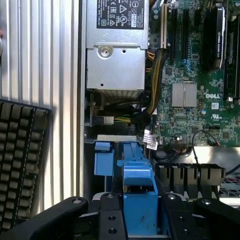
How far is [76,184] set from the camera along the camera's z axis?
38.9 cm

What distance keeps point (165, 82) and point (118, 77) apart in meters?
0.17

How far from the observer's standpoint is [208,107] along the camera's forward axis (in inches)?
14.20

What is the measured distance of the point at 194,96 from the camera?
1.150 ft

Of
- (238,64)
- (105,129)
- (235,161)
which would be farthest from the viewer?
(235,161)

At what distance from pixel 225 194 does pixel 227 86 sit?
185 millimetres

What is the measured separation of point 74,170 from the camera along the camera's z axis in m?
0.39

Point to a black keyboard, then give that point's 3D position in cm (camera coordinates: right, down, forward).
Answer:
[6,160], at (-20.9, 7.4, 36.0)

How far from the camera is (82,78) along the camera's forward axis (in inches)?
8.22

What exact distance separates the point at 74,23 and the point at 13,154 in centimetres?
27.1

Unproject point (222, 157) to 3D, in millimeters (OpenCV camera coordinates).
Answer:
(199, 73, 377)

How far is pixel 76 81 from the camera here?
0.38m

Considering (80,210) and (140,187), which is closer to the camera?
(80,210)

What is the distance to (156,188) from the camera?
4.72 inches

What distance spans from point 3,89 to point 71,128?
15.4 cm

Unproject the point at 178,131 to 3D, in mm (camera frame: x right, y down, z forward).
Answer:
(108, 22, 363)

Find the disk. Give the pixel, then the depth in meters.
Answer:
[139, 197], 0.114 meters

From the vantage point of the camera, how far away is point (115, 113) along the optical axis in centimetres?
30.2
